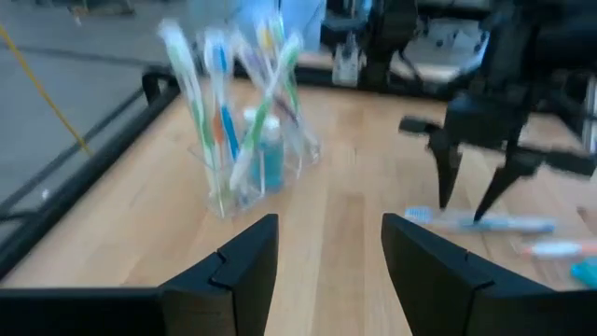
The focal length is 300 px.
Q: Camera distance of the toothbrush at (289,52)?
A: ~307 mm
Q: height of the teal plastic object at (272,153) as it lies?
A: ~76 mm
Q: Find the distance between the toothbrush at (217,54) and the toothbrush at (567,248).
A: ~441 mm
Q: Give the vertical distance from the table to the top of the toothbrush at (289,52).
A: ~176 mm
